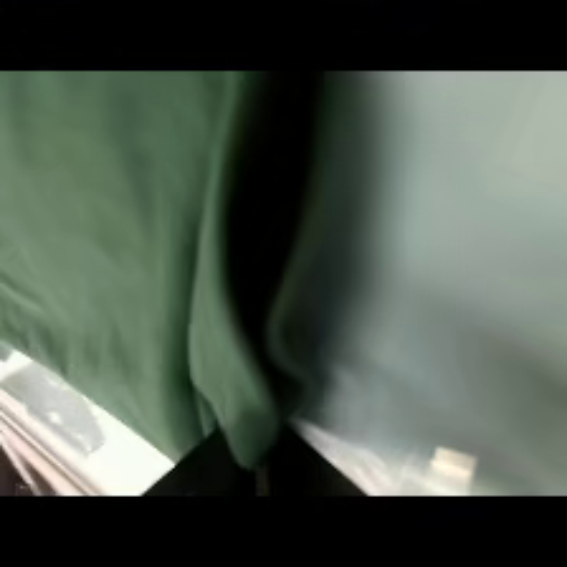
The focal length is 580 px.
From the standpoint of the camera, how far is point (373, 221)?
100mm

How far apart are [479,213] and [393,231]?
1.6 cm

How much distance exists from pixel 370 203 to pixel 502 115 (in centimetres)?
2.7

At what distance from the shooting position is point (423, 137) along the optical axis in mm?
85

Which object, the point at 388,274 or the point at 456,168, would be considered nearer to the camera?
the point at 456,168

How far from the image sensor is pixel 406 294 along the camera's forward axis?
0.105 meters

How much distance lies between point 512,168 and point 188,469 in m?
0.099

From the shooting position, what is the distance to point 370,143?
9.2 cm

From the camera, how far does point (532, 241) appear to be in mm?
82

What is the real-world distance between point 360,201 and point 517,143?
0.029 metres

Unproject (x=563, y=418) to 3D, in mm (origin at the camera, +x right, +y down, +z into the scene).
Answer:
(53, 17, 97)

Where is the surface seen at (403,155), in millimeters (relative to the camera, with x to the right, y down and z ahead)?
(24, -25, 89)

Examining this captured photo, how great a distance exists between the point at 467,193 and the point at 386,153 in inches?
0.56

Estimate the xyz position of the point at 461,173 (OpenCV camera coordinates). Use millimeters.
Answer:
(31, -21, 84)

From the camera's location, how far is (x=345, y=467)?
6.22 inches

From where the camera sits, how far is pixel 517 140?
0.247 ft

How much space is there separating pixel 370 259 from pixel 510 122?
3.6cm

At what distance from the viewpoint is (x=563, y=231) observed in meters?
0.078

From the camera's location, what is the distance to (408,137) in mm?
87

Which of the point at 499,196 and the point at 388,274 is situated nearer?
the point at 499,196
